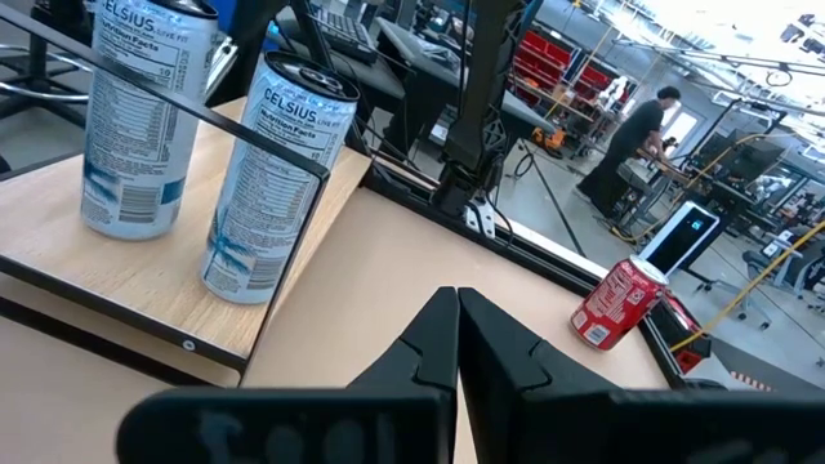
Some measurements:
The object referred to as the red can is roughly 12.6 centimetres long.
